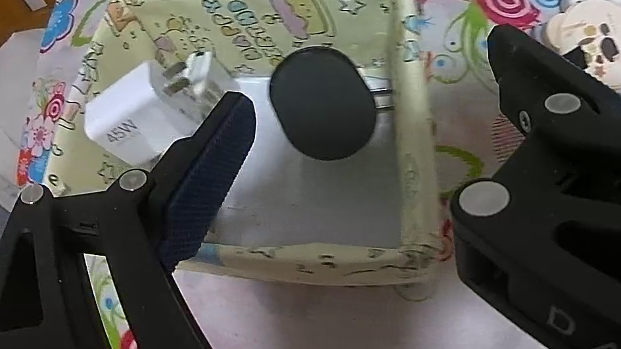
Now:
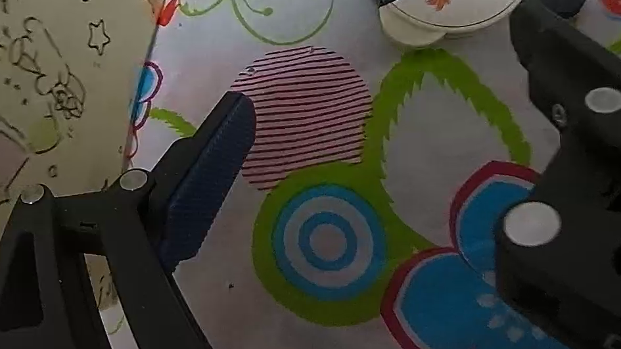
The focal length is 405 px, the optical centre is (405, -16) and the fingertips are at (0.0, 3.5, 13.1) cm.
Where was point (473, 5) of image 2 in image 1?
[616, 76]
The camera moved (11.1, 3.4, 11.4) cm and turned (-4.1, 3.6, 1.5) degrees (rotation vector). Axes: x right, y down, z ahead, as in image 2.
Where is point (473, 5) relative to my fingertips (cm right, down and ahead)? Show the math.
Match in image 1: (616, 76)
Lens distortion: too large to triangulate
Estimated depth ≈ 15.9 cm
Right of the camera = (x - centre x) × depth / focal length = (473 - 405) × 15.9 / 405 = 2.7 cm
Down from the camera = (y - centre y) × depth / focal length = (5 - (-16)) × 15.9 / 405 = 0.8 cm
Offset = (right, down, depth) - fingertips = (2.7, 0.8, 15.9) - (0.0, 3.5, 13.1) = (2.7, -2.7, 2.8) cm
Would the fingertips close on that exact spot? no
